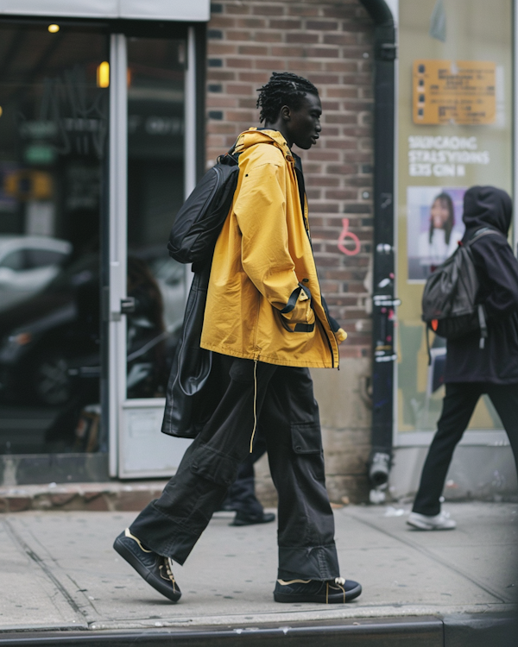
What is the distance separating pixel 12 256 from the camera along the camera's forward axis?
67.6 ft

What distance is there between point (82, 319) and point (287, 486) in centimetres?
733

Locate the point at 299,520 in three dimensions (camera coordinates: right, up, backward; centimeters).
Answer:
(17, -84, -847)

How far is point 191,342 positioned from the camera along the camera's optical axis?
330 inches

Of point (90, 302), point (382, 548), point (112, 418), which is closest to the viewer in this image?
point (382, 548)

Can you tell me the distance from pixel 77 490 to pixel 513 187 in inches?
142

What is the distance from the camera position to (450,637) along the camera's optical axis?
8.09 m

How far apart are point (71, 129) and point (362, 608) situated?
18.8 ft

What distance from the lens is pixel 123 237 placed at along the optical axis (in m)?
12.5

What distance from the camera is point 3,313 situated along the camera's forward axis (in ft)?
65.7

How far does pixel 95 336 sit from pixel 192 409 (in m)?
5.20

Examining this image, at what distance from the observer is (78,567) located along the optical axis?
9687mm

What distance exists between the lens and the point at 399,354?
42.7 ft

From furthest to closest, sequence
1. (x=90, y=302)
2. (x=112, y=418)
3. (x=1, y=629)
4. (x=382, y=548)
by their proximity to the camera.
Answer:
(x=90, y=302) > (x=112, y=418) > (x=382, y=548) > (x=1, y=629)

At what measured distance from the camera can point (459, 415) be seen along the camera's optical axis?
11367 mm

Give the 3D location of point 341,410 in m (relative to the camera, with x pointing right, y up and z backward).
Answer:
(0.53, -0.56, -12.83)

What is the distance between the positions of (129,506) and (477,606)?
4.08 meters

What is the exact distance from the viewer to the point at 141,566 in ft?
27.0

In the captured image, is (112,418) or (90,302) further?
(90,302)

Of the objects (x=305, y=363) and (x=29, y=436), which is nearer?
(x=305, y=363)

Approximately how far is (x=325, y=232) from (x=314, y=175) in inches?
14.6

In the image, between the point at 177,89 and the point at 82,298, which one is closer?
the point at 177,89

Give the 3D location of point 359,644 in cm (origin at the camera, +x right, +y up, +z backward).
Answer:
(40, -127, -787)
